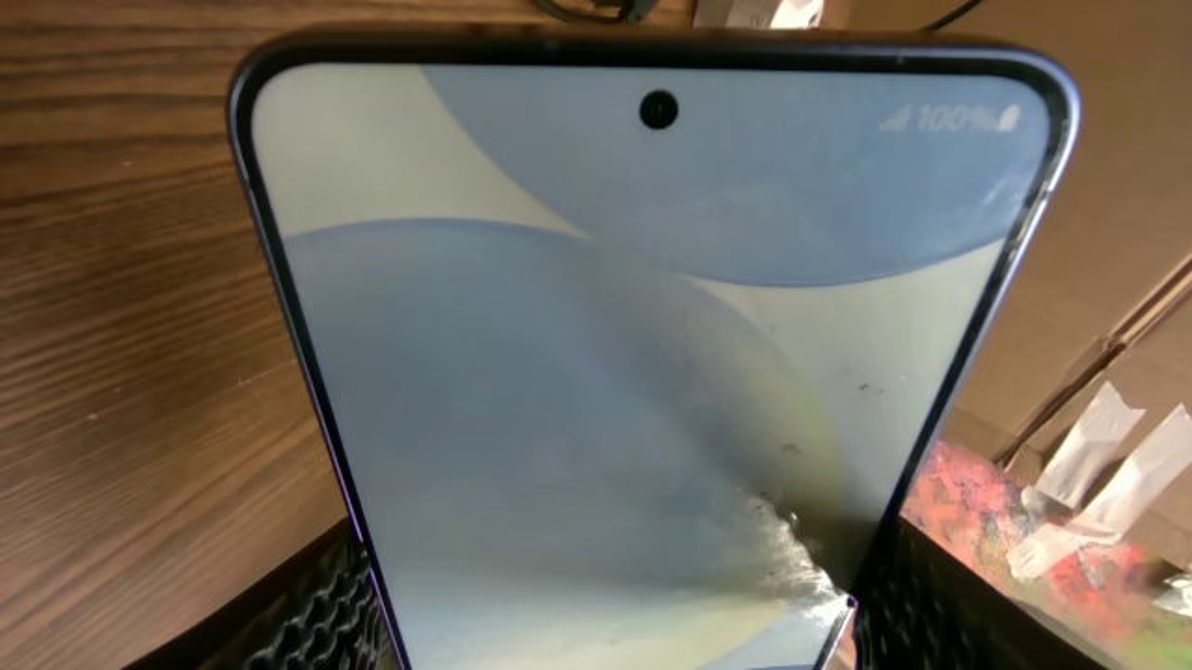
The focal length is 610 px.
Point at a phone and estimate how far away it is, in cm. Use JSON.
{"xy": [643, 244], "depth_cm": 6.1}
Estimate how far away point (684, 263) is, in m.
0.062
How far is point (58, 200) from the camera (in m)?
0.130
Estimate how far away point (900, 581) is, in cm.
7.9
